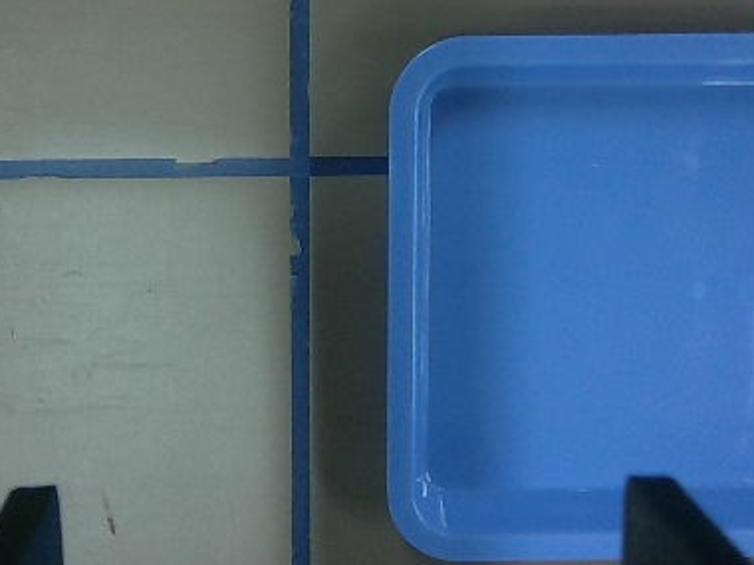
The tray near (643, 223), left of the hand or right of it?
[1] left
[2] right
2
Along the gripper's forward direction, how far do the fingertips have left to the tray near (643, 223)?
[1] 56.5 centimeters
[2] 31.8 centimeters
2
